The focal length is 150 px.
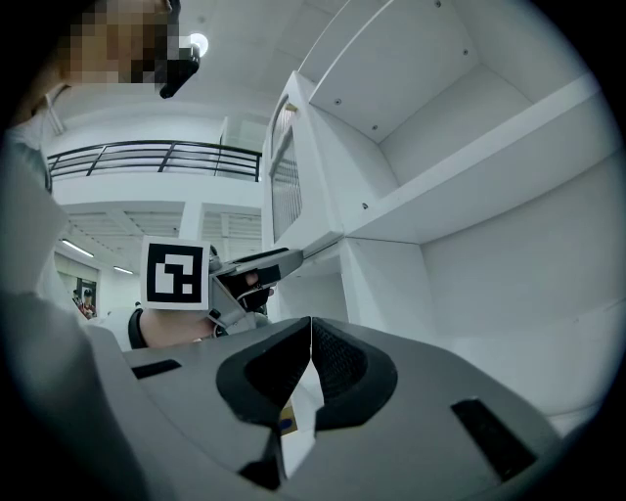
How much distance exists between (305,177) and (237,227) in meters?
2.610

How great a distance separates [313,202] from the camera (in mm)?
196

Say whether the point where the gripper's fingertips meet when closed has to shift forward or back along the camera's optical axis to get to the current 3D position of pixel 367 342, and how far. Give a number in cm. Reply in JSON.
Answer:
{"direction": "back", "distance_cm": 4.0}

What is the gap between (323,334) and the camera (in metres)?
0.089

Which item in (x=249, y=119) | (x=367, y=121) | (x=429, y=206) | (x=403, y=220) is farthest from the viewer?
(x=249, y=119)

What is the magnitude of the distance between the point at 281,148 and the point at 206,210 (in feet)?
6.131

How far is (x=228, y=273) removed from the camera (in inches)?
5.53

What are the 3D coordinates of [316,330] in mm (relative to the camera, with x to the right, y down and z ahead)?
(3, 58, 96)

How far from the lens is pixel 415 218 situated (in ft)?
0.447

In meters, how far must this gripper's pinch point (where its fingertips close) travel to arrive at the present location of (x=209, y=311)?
0.090

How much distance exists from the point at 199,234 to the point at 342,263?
1.870 metres

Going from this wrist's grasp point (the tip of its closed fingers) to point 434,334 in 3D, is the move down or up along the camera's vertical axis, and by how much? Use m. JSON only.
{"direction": "down", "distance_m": 0.121}

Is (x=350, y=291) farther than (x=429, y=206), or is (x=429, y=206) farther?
(x=350, y=291)

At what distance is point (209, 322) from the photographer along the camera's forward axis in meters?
0.131

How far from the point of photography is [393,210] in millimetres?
116

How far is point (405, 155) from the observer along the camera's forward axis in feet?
0.987

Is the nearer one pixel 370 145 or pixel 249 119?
pixel 370 145

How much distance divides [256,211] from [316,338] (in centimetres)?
208.6

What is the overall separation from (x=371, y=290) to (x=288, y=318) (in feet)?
0.900

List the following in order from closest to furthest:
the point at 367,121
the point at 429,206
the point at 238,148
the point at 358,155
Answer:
the point at 429,206, the point at 358,155, the point at 367,121, the point at 238,148

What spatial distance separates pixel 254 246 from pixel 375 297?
11.025ft

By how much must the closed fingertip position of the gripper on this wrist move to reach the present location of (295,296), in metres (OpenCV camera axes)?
(-0.038, 0.079, 0.280)

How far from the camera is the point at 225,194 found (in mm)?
1680

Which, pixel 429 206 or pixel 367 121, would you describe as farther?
pixel 367 121

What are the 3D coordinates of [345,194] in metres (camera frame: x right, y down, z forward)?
(0.045, -0.072, 0.190)

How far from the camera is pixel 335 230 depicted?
16.4 centimetres

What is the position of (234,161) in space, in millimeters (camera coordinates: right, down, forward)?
(-1308, -1436, 2095)
